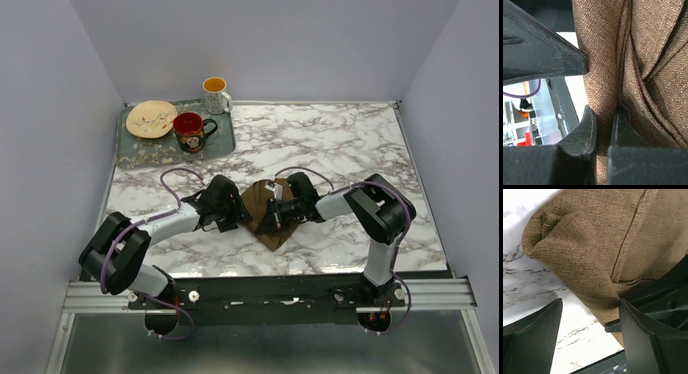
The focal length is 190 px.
> Give the depth of the napkin @ x=604, y=128 relative to the camera.
100 millimeters, roughly.
